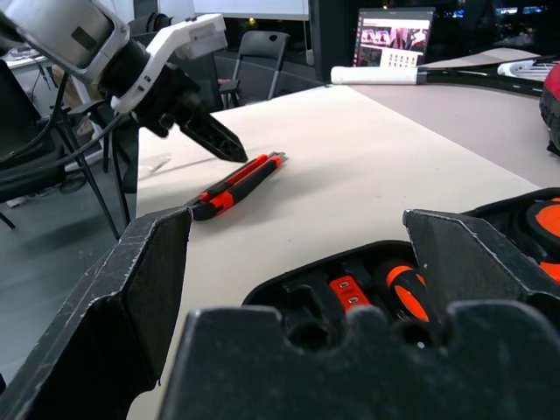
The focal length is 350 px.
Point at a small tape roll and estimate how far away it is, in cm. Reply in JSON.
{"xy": [341, 74], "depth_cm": 66.0}
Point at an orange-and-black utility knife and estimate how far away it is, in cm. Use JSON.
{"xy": [226, 192], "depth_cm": 36.1}
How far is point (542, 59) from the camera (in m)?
0.595
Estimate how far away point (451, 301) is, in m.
0.080
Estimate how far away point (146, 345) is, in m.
0.064
